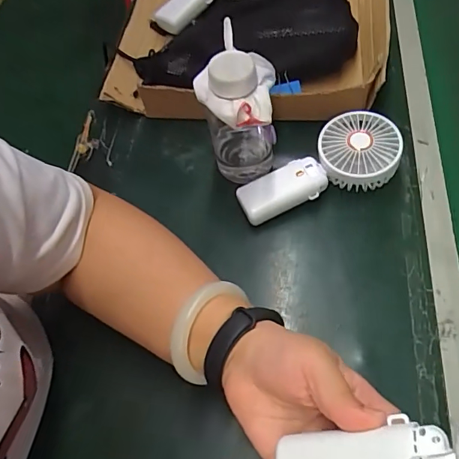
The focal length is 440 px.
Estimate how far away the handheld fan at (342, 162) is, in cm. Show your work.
Edge pixels: (236, 192), (403, 140)
Actual span ~ 19.2 cm
Span in pixels = sqrt((403 - 236)**2 + (192 - 140)**2) = 175 px
Distance from the camera = focal length * actual span / span in pixels = 440 * 19.2 / 175 = 48.3 cm
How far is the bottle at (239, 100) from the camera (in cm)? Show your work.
Edge pixels: (223, 20), (270, 170)
Actual span ~ 16.1 cm
Span in pixels = sqrt((270 - 223)**2 + (170 - 20)**2) = 157 px
Distance from the camera = focal length * actual span / span in pixels = 440 * 16.1 / 157 = 45.1 cm
